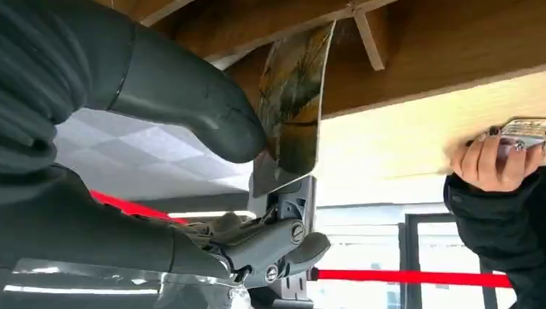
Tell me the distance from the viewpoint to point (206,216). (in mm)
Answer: 3701 millimetres
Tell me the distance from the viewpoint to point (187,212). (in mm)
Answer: 3878 millimetres
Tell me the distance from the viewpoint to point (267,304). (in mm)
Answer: 1058 millimetres
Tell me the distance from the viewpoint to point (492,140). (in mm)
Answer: 380 millimetres
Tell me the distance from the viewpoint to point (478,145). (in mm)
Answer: 400 millimetres
